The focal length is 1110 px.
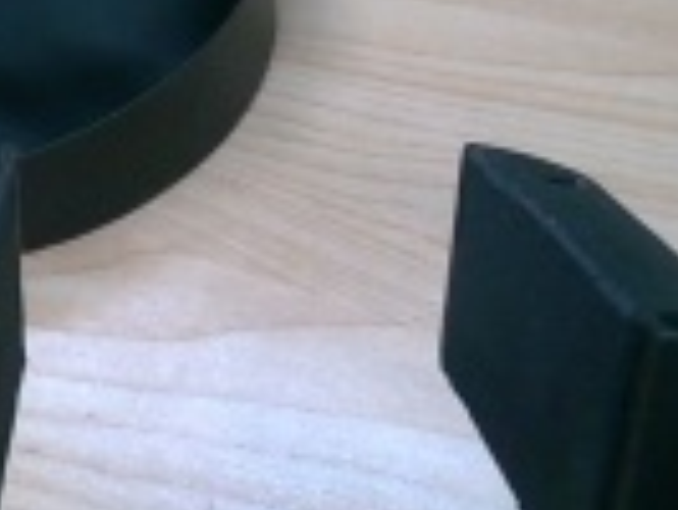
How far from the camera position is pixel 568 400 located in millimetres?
86

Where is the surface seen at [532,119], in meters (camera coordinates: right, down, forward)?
(0.043, -0.031, 0.263)

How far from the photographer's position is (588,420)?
8.3 centimetres

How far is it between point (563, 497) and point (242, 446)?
132 millimetres

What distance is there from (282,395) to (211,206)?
52 mm

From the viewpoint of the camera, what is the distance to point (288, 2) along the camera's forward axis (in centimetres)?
29.4

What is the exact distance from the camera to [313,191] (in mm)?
252

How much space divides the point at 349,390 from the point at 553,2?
12.4 centimetres

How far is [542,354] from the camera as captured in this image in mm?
90

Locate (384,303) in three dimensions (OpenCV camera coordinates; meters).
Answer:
(0.008, 0.010, 0.233)

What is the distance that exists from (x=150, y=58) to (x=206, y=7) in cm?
2.3

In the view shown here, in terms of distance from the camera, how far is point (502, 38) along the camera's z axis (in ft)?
0.920

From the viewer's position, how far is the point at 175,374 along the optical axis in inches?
8.81

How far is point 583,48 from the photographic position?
0.277m

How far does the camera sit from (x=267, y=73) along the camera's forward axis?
277 millimetres

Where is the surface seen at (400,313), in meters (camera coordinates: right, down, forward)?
(0.011, 0.012, 0.231)

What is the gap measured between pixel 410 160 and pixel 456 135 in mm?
13

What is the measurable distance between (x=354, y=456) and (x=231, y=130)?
0.293 feet
